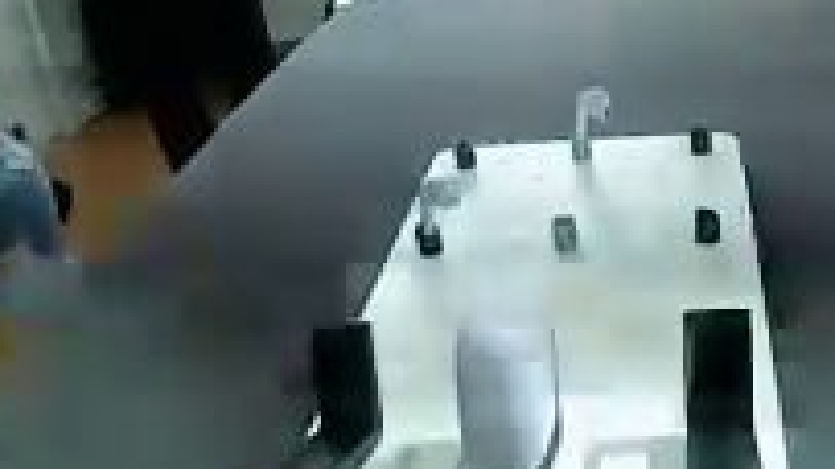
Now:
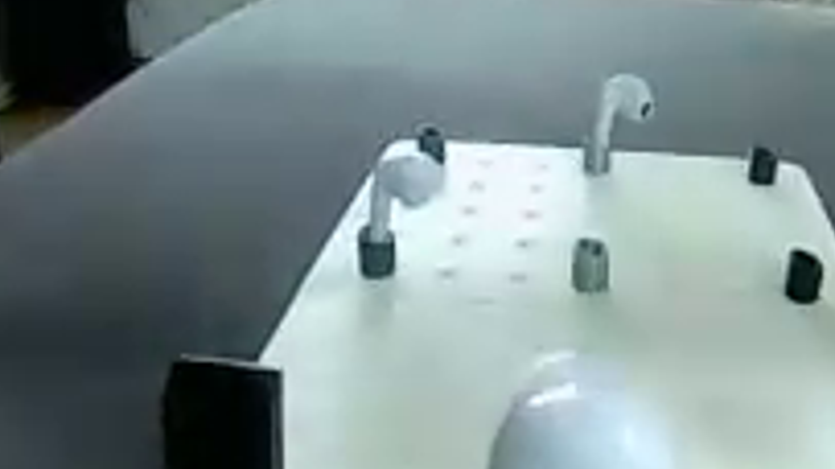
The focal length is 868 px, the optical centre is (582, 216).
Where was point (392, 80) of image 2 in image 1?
[440, 86]
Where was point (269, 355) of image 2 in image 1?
[365, 315]
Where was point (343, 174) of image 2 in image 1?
[405, 179]
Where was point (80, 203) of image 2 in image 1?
[221, 226]
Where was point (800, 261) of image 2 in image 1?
[703, 216]
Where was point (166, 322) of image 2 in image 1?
[298, 302]
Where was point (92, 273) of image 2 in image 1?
[242, 276]
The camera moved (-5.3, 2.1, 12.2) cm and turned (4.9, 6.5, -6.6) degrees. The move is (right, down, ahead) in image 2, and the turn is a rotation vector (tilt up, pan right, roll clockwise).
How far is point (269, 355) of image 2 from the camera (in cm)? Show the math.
Same point in image 1: (365, 315)
Lens distortion: too large to triangulate
Estimated depth ≈ 20.2 cm
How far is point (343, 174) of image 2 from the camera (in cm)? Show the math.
Same point in image 1: (405, 179)
Lens distortion: small
With the camera's turn undone = (405, 179) rotated by (-4.9, -6.5, 6.6) degrees = (301, 227)
Parallax in y = 227 − 174 = 53 px
Pixels from centre = 227 − 216 = 11 px
Depth = (focal length × move down − pixels from centre × move ahead) ÷ parallax = (868 × 2.1 − 11 × 12.2) ÷ 53 = (1822.8 − 134.2) ÷ 53 = 1688.6 ÷ 53 = 31.9 cm
